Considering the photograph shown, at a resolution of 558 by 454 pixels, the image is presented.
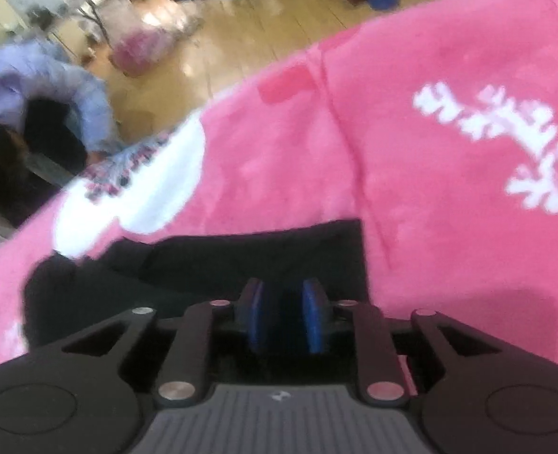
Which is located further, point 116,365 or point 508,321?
point 508,321

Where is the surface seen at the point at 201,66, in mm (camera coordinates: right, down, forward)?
(-298, -613, 1238)

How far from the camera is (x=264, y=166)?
0.766 ft

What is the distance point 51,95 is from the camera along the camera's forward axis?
2.498ft

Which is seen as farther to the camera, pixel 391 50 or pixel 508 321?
pixel 391 50

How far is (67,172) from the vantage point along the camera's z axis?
0.866m

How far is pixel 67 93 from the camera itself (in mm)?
808

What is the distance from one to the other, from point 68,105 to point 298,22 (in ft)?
2.732

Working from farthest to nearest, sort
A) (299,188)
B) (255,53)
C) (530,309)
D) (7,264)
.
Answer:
1. (255,53)
2. (7,264)
3. (299,188)
4. (530,309)

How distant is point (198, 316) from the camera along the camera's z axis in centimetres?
8.7

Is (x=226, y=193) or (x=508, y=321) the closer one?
(x=508, y=321)

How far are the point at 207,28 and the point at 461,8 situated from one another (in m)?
1.425

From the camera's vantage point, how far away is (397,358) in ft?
0.219

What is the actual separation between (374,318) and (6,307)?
409mm

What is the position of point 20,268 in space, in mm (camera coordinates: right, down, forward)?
(-292, 51, 321)

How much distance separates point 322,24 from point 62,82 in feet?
2.792

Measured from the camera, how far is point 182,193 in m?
0.253

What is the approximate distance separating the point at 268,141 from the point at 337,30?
997 millimetres

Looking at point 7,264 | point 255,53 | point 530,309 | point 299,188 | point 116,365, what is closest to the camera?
point 116,365

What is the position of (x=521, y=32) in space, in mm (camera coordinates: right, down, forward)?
(185, -145, 190)

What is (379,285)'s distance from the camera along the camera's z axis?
0.174 metres

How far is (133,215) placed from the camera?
26.5 centimetres

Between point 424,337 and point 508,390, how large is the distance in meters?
0.025
